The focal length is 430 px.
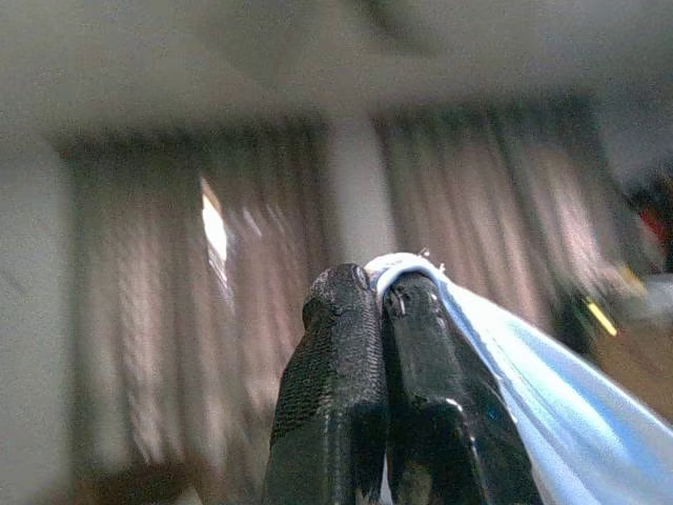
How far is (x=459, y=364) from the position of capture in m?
0.062

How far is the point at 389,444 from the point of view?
65 mm

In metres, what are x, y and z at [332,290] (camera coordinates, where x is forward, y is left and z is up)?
(0.079, 0.001, -0.007)

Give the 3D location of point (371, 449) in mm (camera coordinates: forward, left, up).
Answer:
(59, -4, -27)

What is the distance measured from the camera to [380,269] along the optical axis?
8.8 cm

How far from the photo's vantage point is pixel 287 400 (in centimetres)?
6.3

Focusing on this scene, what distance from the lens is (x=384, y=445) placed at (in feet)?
0.204

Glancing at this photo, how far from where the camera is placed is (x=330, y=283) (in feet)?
0.272

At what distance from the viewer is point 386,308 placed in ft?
0.250

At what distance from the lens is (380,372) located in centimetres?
6.3

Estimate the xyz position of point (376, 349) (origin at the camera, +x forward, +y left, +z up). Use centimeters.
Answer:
(6.5, -0.6, -1.5)

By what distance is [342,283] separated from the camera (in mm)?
81
